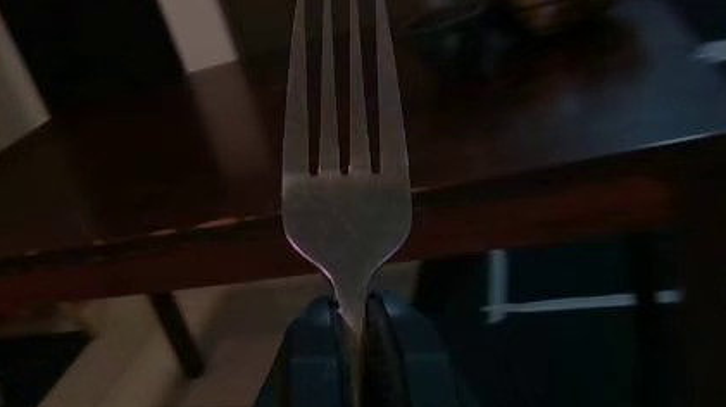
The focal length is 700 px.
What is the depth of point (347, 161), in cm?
13.1
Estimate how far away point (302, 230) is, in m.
0.119
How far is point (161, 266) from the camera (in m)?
0.644
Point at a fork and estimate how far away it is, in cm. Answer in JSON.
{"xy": [344, 192], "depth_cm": 11.9}
